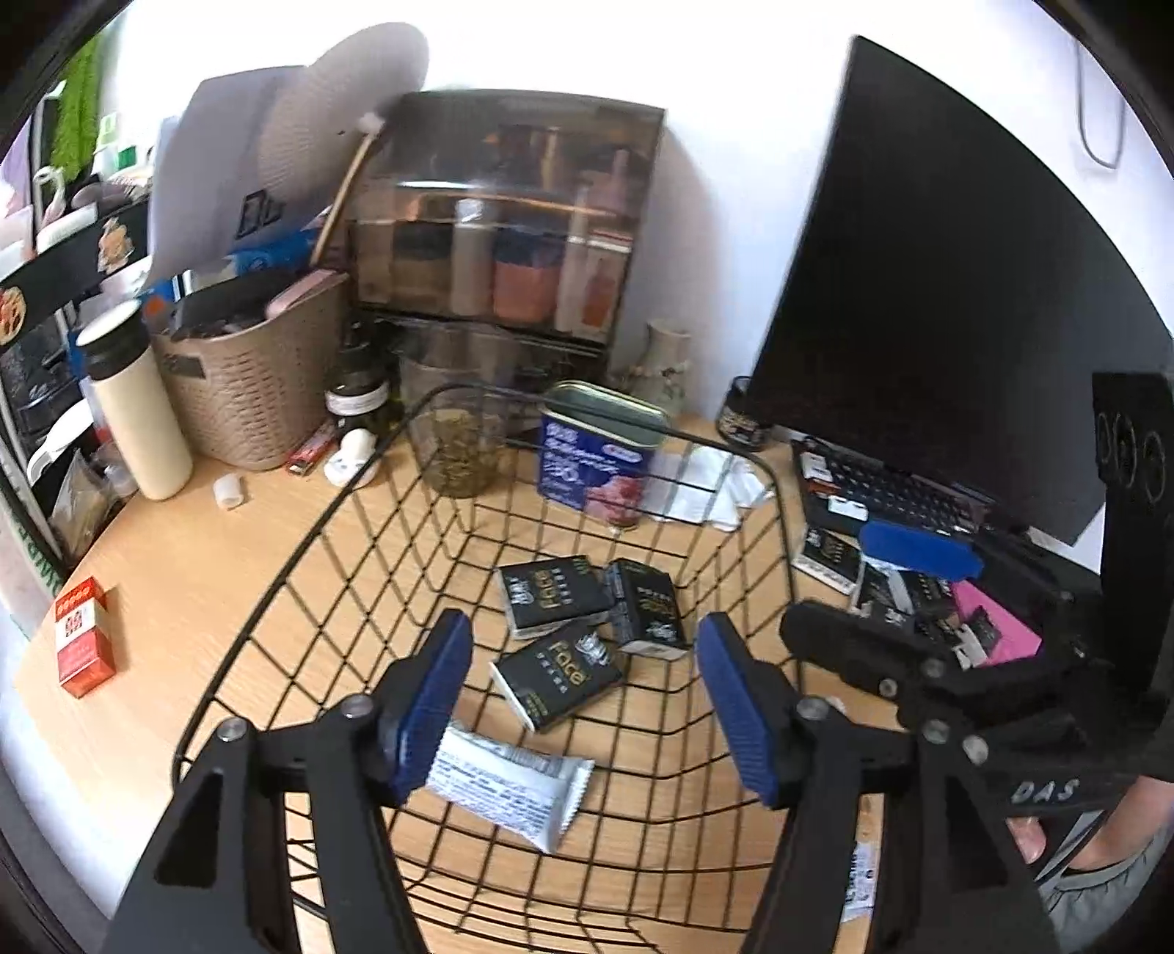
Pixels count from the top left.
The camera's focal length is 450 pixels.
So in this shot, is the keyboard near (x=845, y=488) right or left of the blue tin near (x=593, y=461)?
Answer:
right
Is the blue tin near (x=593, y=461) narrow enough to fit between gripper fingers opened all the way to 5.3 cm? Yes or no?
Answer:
no
